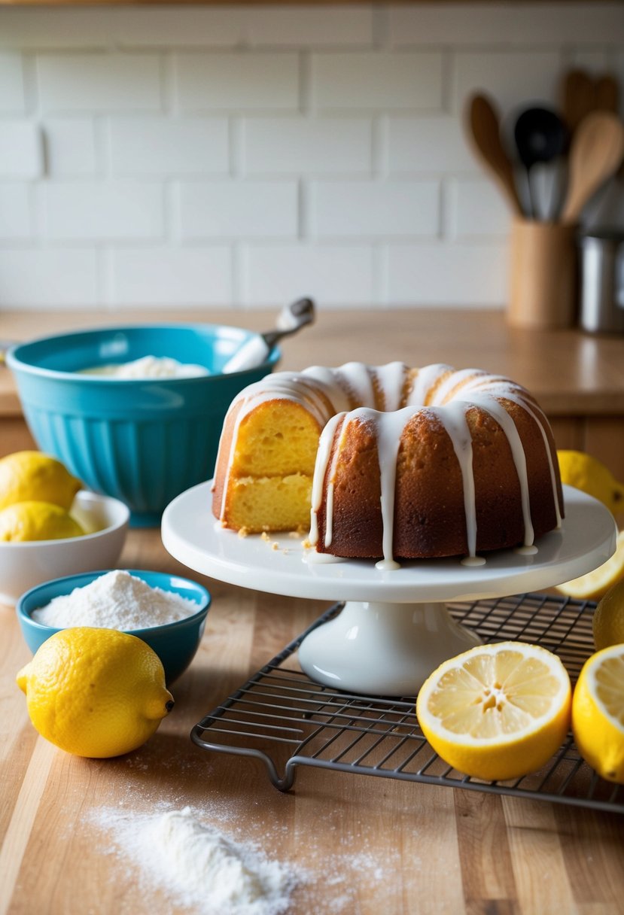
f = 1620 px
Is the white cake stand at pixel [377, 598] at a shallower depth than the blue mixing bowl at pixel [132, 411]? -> Yes.
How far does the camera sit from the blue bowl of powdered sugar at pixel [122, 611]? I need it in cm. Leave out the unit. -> 99.1
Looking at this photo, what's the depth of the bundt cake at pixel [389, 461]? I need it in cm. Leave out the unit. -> 97.4
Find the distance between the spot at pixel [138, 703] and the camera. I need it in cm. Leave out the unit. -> 91.2
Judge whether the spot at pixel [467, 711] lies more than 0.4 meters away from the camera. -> Yes.
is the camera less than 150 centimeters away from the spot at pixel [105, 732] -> Yes.
